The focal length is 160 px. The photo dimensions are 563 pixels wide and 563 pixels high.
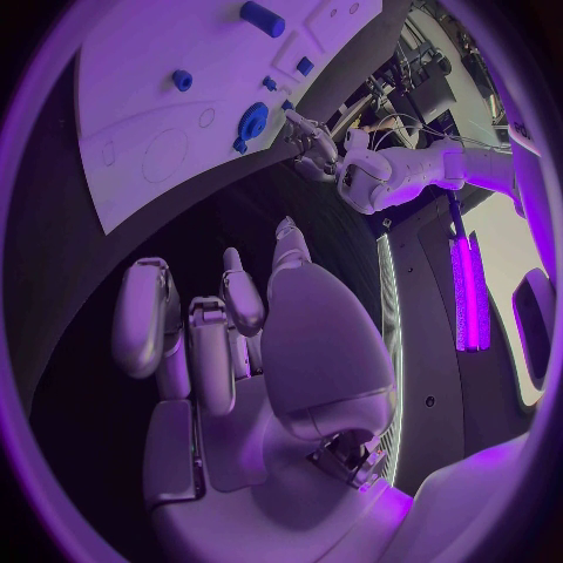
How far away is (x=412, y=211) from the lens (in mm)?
2023

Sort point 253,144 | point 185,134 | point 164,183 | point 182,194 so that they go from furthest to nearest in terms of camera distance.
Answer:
1. point 253,144
2. point 182,194
3. point 164,183
4. point 185,134

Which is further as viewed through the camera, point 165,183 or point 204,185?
point 204,185

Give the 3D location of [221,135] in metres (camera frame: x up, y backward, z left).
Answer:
(0.175, -0.190, 0.084)

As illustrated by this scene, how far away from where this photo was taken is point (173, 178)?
175 millimetres

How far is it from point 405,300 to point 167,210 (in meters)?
2.062

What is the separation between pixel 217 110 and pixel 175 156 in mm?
70

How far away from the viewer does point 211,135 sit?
0.572 ft

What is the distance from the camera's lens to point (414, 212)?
2.005m

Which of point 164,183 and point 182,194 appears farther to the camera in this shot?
point 182,194

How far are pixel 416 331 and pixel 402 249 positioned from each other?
1.186 metres

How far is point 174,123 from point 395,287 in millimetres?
2243

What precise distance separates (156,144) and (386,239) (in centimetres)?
306.2

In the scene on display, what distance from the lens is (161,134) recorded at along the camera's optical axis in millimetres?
108

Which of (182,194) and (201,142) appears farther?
(182,194)

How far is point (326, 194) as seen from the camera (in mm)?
1752

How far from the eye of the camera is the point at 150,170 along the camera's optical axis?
12.9 centimetres

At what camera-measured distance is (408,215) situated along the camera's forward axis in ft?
6.840

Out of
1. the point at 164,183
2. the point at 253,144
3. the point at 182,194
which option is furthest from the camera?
the point at 253,144

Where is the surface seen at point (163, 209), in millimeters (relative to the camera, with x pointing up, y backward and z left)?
(96, -214, 190)

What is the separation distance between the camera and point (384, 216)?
233.3 cm

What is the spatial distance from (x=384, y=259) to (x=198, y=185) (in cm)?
261.7

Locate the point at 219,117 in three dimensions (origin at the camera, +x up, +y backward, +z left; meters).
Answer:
(0.173, -0.159, 0.076)
